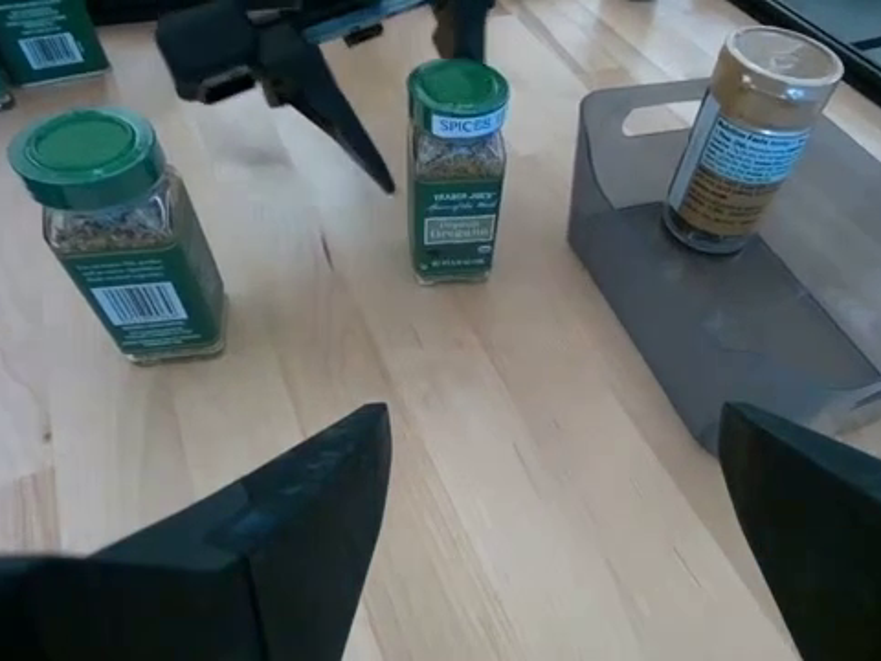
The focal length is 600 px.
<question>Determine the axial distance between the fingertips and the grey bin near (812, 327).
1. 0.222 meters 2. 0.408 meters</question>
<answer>1</answer>
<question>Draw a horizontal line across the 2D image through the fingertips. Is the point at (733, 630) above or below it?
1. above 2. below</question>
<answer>2</answer>
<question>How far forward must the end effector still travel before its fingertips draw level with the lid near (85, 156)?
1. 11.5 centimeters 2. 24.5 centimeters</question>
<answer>1</answer>
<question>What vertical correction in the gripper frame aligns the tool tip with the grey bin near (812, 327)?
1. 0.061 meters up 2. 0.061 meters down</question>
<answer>2</answer>
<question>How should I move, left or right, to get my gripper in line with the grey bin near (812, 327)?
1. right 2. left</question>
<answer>1</answer>
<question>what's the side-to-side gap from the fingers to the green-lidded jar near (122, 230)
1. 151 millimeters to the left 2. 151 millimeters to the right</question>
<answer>1</answer>
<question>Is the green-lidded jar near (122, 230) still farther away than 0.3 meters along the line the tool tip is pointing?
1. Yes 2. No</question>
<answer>2</answer>
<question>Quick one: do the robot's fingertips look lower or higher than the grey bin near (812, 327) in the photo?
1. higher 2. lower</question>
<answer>2</answer>
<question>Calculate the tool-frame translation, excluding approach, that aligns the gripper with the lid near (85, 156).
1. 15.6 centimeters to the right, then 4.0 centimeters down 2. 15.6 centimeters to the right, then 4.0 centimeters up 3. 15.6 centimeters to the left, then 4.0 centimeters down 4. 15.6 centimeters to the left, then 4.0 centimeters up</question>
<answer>4</answer>
